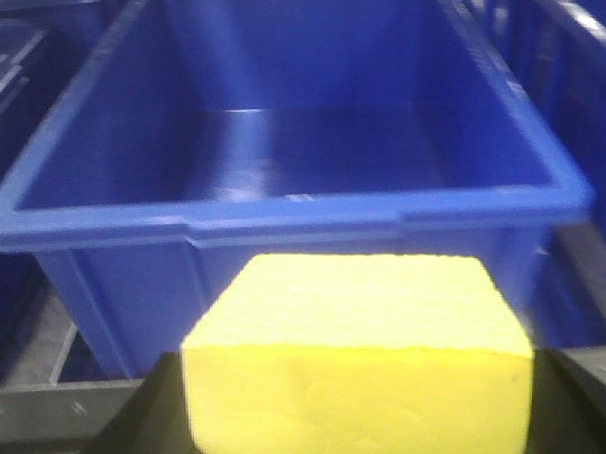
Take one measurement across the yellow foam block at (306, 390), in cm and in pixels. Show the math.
Actual span ≈ 5.1 cm
Edge pixels: (186, 390), (530, 390)
Span in pixels = 530 - 186 = 344 px
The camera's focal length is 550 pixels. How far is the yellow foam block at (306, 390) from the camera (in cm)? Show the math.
Distance = focal length · actual span / span in pixels = 550 · 5.1 / 344 = 8.2 cm
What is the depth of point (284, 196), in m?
0.607
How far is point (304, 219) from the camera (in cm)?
31.3
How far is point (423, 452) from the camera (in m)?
0.085
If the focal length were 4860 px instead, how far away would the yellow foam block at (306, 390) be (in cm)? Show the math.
Distance = focal length · actual span / span in pixels = 4860 · 5.1 / 344 = 72.1 cm
